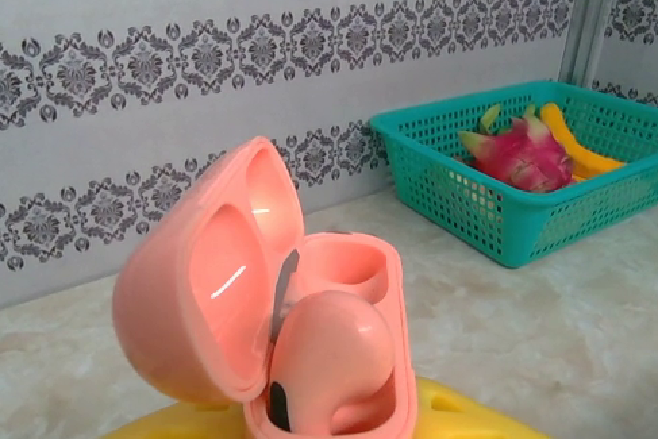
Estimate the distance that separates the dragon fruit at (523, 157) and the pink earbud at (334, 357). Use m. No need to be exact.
0.58 m
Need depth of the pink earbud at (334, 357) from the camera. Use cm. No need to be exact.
6 cm
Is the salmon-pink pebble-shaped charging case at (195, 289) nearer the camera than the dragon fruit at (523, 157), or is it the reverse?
The salmon-pink pebble-shaped charging case
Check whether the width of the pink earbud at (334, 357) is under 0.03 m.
Yes
